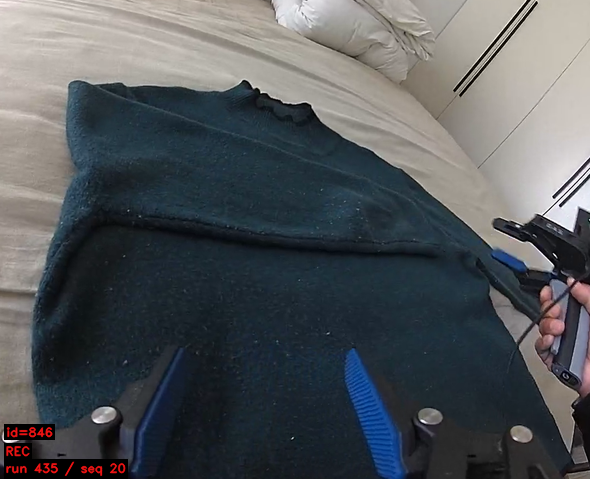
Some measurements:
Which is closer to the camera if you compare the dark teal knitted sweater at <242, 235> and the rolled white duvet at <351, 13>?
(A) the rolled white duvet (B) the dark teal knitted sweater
B
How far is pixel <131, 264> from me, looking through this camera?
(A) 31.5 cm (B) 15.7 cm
B
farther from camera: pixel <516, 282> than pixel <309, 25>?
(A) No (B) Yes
A
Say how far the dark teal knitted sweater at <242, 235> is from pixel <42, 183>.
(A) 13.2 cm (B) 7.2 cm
A
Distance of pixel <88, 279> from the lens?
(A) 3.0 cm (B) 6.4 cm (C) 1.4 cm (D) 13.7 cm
D
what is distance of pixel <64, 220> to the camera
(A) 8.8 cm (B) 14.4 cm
B
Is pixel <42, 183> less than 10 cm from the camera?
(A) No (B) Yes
A
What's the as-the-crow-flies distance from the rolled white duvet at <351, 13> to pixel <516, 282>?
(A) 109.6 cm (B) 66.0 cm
A
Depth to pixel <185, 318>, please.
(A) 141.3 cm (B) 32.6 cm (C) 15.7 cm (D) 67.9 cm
C
